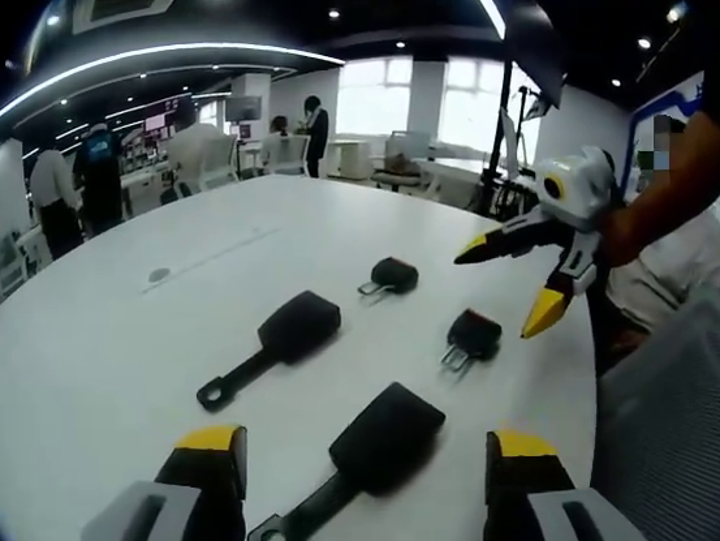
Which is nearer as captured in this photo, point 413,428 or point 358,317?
point 413,428

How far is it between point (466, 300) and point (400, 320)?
0.11 meters

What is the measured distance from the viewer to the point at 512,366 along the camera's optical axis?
24.2 cm

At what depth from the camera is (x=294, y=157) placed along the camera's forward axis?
10.771ft

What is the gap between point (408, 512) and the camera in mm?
124

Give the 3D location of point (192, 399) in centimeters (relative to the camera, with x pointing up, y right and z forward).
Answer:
(-10.6, -14.6, 18.9)

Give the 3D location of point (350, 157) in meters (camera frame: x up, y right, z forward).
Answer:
(1.800, -0.144, 4.146)

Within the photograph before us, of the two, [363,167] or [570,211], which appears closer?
[570,211]

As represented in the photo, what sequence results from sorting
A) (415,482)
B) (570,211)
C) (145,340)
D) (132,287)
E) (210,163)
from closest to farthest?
(415,482)
(570,211)
(145,340)
(132,287)
(210,163)

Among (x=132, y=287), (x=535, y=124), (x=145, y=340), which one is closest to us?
(x=145, y=340)

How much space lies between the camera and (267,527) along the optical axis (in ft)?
0.34

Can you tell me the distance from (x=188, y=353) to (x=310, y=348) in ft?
0.43

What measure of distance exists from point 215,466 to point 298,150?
12.018 ft

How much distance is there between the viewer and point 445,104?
161.95 inches

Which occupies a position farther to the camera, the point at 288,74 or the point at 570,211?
the point at 288,74

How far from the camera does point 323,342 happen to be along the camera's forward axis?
267mm

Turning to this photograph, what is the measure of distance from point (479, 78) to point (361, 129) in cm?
252.0

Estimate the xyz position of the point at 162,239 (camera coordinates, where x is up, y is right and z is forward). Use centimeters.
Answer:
(8.6, -45.0, 51.8)

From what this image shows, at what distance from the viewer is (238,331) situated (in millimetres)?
272

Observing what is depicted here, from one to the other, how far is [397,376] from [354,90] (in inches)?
236.59

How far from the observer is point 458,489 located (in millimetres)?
137

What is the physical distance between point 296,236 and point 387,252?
0.575 ft

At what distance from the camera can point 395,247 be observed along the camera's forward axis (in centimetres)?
48.9
